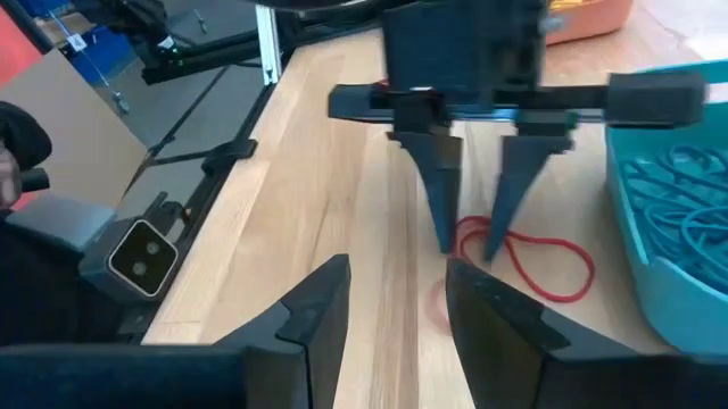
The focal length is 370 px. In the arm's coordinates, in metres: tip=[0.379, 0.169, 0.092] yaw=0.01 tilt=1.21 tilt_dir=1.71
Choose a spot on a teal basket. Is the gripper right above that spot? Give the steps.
Teal basket: pixel (684, 306)
Spot straight below the gripper: (454, 393)
Gap right in the image ≈ 0.093 m
Gap up in the image ≈ 0.008 m
Image right, in the arm's axes = (cos(yaw), sin(yaw)) = (cos(0.01), sin(0.01)) = (1.000, 0.010)
Image up, in the arm's axes = (-sin(yaw), cos(yaw)) = (-0.010, 1.000)
Move = gap right · image right + gap up · image up = 0.093 · (1.000, 0.010) + 0.008 · (-0.010, 1.000) = (0.093, 0.009) m
Target = tip + move = (0.379, 0.169) + (0.093, 0.009) = (0.472, 0.178) m
Length of the move = √(0.093² + 0.009²) = 0.093 m
Lined up (within 0.02 m)? 0.093 ≥ 0.02, so no
